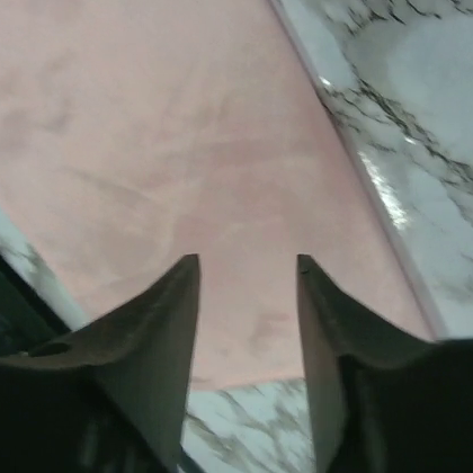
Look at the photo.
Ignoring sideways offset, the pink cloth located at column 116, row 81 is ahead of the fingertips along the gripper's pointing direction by 119 millimetres.
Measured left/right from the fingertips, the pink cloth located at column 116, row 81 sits 71 millimetres left.
